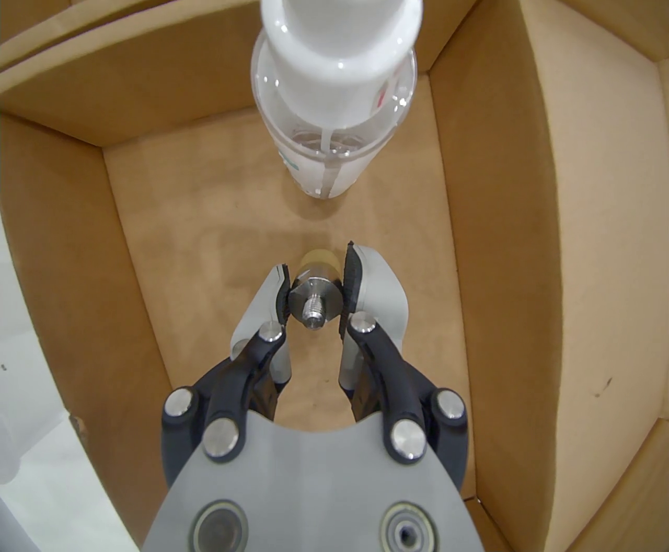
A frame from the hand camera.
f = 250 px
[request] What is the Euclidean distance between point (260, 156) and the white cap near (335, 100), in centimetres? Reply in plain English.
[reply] Point (260, 156) and the white cap near (335, 100) sit about 11.6 centimetres from each other.
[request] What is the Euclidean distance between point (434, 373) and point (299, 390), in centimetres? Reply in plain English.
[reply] Point (434, 373) and point (299, 390) sit about 9.7 centimetres from each other.
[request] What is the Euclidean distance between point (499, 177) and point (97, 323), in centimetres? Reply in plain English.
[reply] Point (499, 177) and point (97, 323) sit about 21.6 centimetres from each other.
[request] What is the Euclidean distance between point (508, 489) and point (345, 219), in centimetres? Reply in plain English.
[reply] Point (508, 489) and point (345, 219) sit about 20.8 centimetres from each other.
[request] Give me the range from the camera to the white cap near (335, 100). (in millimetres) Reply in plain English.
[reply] The white cap near (335, 100) is at a depth of 48 millimetres.
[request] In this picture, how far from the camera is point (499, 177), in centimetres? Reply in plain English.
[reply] The distance from the camera to point (499, 177) is 11.6 centimetres.
